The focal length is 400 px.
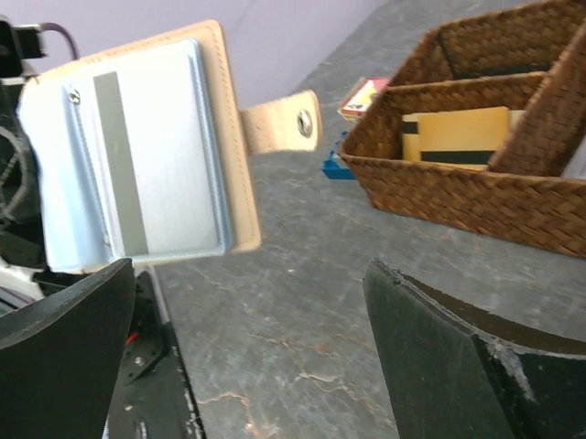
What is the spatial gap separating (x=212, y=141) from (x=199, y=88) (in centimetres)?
2.3

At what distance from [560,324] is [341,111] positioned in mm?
376

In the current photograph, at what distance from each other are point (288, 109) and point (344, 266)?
10.45 inches

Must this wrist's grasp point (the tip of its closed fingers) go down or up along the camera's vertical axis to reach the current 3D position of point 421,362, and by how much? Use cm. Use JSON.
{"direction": "down", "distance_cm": 1.9}

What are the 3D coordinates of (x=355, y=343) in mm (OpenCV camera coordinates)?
(51, 103, 335)

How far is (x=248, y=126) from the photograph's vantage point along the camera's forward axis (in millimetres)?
170

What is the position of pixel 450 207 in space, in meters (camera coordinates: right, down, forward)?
(0.125, -0.010, 0.331)

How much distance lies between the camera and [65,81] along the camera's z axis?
0.583ft

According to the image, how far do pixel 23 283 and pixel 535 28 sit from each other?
0.588 meters

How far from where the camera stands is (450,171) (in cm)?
29.2

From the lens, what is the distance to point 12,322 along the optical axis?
0.080m

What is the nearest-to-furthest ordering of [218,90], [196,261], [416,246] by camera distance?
[218,90]
[416,246]
[196,261]

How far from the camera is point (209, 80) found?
0.549ft

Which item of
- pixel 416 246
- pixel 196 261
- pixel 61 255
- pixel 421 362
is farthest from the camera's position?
pixel 196 261

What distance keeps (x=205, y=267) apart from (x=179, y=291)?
51mm

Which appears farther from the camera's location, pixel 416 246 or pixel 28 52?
pixel 416 246

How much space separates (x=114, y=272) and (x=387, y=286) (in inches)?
3.41

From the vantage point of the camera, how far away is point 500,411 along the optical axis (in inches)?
2.81

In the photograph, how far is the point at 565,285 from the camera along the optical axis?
278 mm

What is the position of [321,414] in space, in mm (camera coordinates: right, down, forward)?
(22, 153, 311)

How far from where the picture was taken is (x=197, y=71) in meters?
0.164

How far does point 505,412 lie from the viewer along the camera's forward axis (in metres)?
0.070

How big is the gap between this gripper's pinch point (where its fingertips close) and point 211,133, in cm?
6.0

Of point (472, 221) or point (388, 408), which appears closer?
point (388, 408)

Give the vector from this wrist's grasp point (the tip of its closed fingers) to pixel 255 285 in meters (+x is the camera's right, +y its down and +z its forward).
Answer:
(-0.028, 0.059, 0.306)

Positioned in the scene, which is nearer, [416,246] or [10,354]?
[10,354]

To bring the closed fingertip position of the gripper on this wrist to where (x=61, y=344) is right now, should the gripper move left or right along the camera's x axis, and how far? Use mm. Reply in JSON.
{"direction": "left", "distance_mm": 37}
